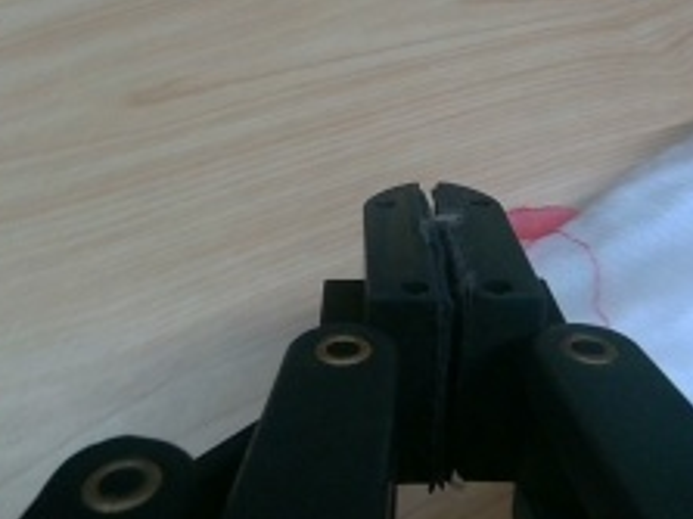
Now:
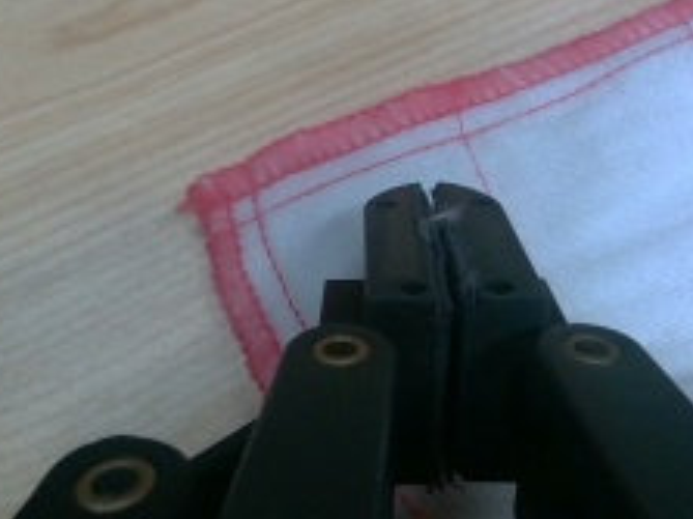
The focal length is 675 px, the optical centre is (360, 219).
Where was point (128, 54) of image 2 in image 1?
[176, 112]
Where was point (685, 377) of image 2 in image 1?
hidden
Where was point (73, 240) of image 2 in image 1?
[128, 217]
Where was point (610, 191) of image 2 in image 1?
hidden
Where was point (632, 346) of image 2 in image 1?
on the gripper
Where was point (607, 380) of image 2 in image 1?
on the gripper
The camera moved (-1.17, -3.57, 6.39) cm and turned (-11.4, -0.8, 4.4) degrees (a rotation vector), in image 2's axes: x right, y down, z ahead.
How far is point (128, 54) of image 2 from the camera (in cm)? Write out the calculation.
Same point in image 1: (176, 112)
Lens distortion: small
Corrected for the turn = (176, 112) rotated by (11.4, 0.8, -4.4) degrees = (164, -16)
Shift in y = -16 - 54 = -70 px
Pixels from centre = -16 - 219 = -235 px
Depth = (focal length * move down - pixels from centre * move ahead) / shift = (675 * (-3.57) - (-235) * 6.39) / (-70) = (-2409.75 - (-1501.65)) / (-70) = -908.1 / (-70) = 13.0 cm
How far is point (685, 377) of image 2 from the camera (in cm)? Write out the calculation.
Same point in image 1: hidden, so can't triangulate
Estimated depth: about 9.0 cm
